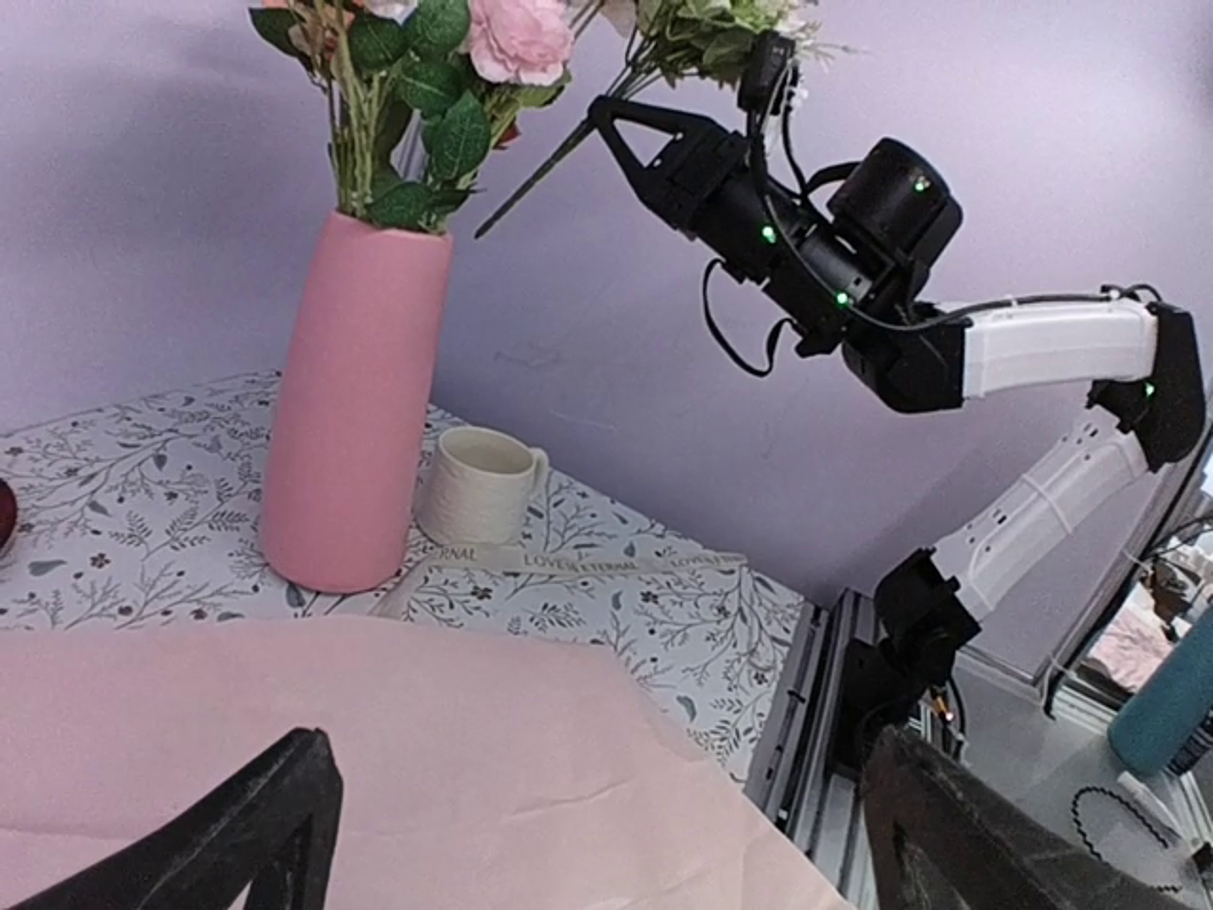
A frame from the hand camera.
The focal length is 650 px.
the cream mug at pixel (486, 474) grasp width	9.0 centimeters
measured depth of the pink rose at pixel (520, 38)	29.5 centimeters
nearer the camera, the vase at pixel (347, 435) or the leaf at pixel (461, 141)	the leaf
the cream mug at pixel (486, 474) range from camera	53.1 centimeters
